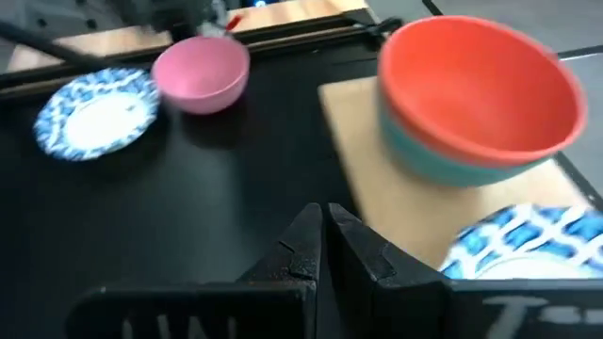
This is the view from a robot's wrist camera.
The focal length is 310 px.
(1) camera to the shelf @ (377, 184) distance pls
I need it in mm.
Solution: 281 millimetres.
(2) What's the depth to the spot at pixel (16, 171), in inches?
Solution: 18.5 inches.
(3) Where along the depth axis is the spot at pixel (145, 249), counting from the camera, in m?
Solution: 0.403 metres.
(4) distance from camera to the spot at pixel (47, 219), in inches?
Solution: 16.8 inches.
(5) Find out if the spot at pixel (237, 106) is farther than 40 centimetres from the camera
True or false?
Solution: True.
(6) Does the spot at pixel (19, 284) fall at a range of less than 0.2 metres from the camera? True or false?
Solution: False.
